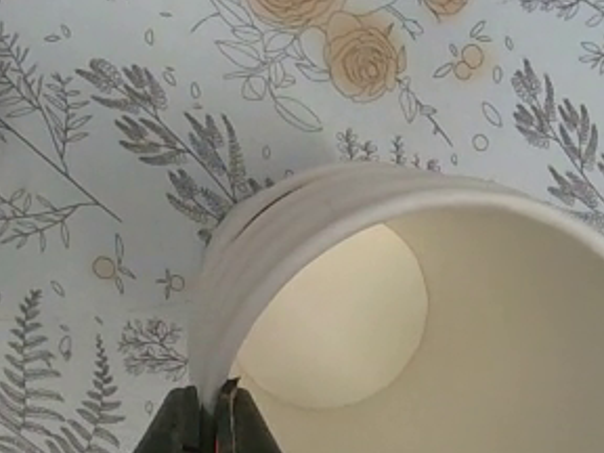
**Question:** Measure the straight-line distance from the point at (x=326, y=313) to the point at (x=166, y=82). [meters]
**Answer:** 0.121 m

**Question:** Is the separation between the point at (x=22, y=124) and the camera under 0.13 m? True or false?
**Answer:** False

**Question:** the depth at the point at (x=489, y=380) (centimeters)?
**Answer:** 19.5 cm

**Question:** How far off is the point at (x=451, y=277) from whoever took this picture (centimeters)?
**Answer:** 20.5 cm

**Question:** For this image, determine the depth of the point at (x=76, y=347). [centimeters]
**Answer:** 30.4 cm

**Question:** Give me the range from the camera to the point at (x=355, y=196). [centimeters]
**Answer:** 15.3 cm

